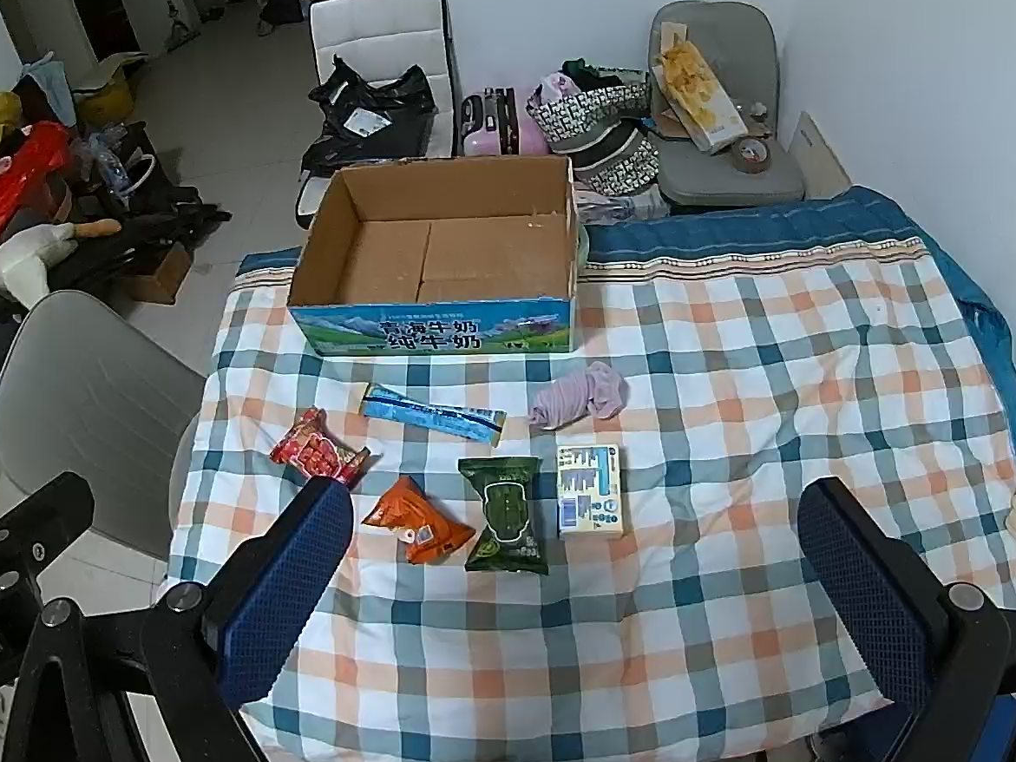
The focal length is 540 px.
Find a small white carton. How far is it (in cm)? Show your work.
Pixel: (591, 489)
Edges: (587, 445), (591, 532)
Span in the image = √((591 − 587)² + (532 − 445)²) = 87 px
Actual span ≈ 8.7 cm
Depth = focal length × actual span / span in the image = 540 × 8.7 / 87 = 54.0 cm
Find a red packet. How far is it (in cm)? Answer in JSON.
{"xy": [319, 450], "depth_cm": 53.3}
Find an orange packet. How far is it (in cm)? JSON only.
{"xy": [417, 520], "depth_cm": 48.5}
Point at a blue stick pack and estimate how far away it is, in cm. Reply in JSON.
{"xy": [432, 413], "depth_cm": 57.9}
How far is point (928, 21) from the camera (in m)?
0.714
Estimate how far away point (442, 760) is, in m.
0.366
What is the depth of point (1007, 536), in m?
0.497
